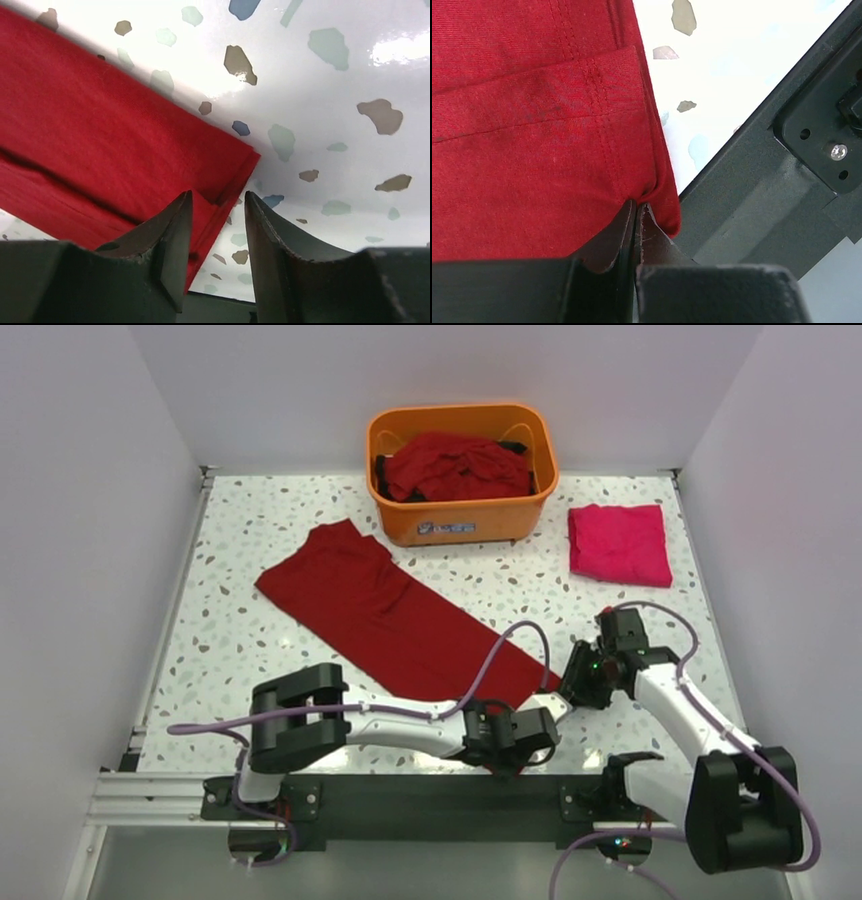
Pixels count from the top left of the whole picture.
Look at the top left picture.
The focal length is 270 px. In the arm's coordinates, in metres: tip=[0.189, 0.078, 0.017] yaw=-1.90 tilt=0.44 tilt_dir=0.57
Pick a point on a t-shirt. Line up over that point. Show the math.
T-shirt: at (101, 134)
Where the gripper would land: (221, 191)
Offset right in the picture ≈ -0.078 m
Offset up in the picture ≈ 0.023 m
Picture right, in the arm's axes = (cos(yaw), sin(yaw)) = (cos(-1.90), sin(-1.90)) = (-0.323, -0.946)
Picture up, in the arm's axes = (-sin(yaw), cos(yaw)) = (0.946, -0.323)
Move = offset right × picture right + offset up × picture up = -0.078 × (-0.323, -0.946) + 0.023 × (0.946, -0.323) = (0.047, 0.066) m
Target = tip + move = (0.189, 0.078) + (0.047, 0.066) = (0.236, 0.144) m
Distance to move = √(0.047² + 0.066²) = 0.081 m
Lined up before moving (within 0.02 m)? 0.081 ≥ 0.02, so no
